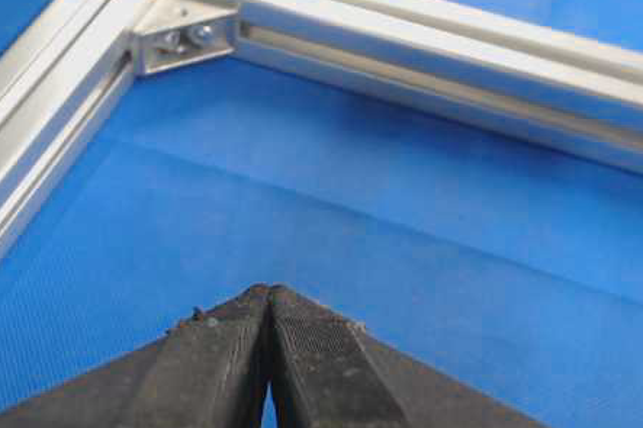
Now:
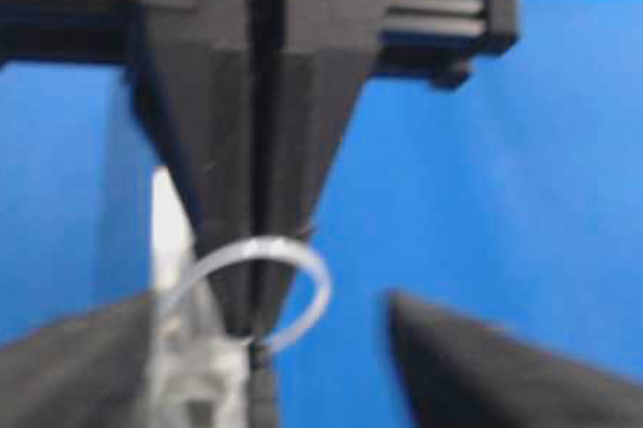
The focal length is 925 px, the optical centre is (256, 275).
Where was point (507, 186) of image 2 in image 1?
out of view
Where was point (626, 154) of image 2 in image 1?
out of view
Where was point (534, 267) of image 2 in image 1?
out of view
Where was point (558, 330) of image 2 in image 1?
out of view
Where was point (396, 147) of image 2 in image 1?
out of view
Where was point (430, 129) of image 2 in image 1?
out of view
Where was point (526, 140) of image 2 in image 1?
out of view
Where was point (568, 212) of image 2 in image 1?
out of view
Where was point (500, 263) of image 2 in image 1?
out of view
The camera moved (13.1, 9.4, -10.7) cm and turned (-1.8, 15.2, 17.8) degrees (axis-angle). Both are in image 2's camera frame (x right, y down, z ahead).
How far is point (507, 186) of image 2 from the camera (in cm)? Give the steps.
Same point in image 1: out of view, so can't triangulate
Estimated depth ≈ 38.2 cm
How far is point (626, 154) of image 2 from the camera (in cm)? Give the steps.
Same point in image 1: out of view, so can't triangulate
Estimated depth ≈ 39.8 cm
